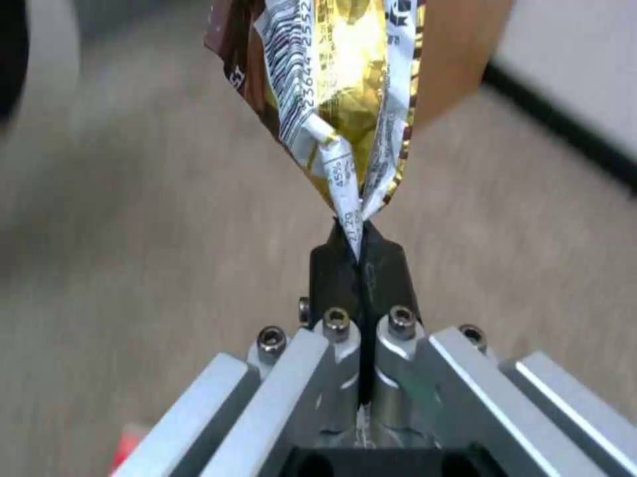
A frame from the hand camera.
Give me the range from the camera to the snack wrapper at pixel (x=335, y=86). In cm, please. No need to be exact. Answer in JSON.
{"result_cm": 11}
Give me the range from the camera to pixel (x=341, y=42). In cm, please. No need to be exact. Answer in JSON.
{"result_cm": 11}
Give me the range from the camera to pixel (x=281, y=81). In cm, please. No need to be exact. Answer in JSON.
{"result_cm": 12}
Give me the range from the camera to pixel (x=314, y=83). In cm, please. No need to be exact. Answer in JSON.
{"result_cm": 11}
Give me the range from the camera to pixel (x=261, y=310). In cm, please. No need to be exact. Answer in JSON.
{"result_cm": 43}
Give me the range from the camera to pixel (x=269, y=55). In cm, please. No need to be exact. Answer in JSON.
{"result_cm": 12}
